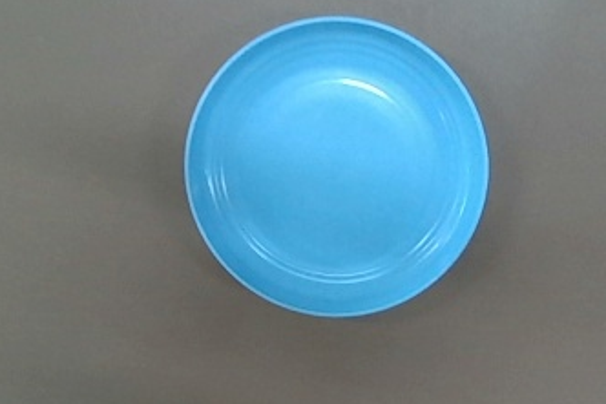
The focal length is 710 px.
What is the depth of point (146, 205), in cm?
49.8
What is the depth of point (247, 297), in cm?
51.2
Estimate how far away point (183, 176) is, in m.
0.491
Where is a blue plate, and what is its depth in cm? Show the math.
Pixel: (336, 154)
Endpoints: (229, 60), (442, 273)
Span in pixels = √((442 − 229)² + (273 − 60)²) = 301 px
Physical span ≈ 19.7 cm
Distance = focal length × physical span / span in pixels = 710 × 19.7 / 301 = 46.5 cm
